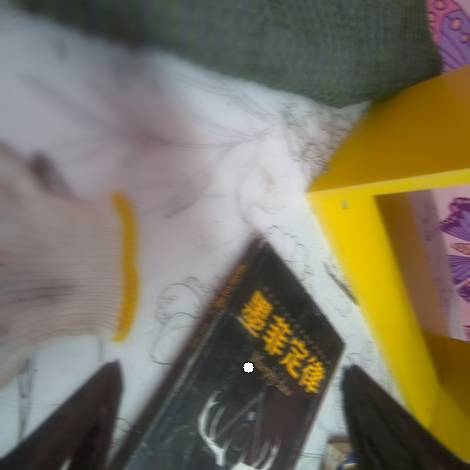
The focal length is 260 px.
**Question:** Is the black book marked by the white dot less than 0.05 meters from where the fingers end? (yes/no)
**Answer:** No

